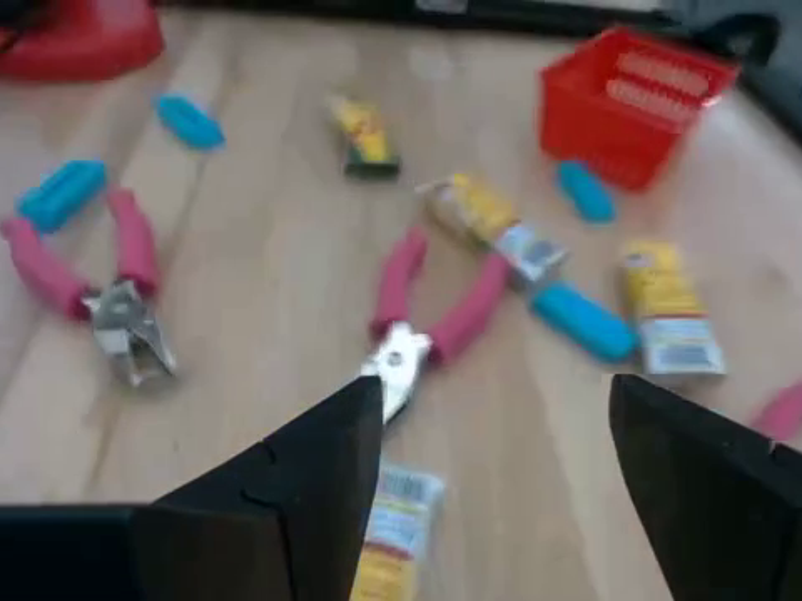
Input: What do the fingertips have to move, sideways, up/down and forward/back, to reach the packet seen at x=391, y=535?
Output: 0.029 meters to the left; 0.089 meters down; 0.055 meters forward.
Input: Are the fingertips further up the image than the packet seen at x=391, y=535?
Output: Yes.
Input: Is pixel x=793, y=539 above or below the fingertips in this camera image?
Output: Below.
